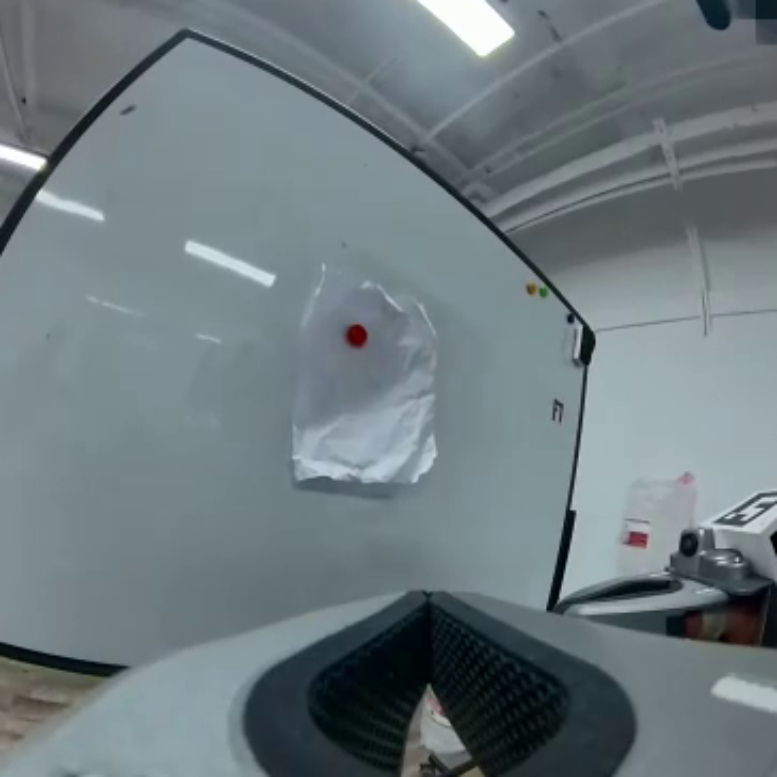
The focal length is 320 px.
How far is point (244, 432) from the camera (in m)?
0.357
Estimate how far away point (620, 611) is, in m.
0.156
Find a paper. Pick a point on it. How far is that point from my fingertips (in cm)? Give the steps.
Where the fingertips would meet: at (448, 584), depth ≈ 11.0 cm
Paper: at (366, 398), depth ≈ 45.7 cm
Forward = object depth - fingertip depth = 45.7 - 11.0 = 34.7 cm
Right of the fingertips ≈ -9.5 cm
Down from the fingertips ≈ -10.9 cm
Distance = √(forward² + right² + down²) = √(34.7² + (-9.5)² + (-10.9)²) = 37.6 cm
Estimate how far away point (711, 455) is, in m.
1.094
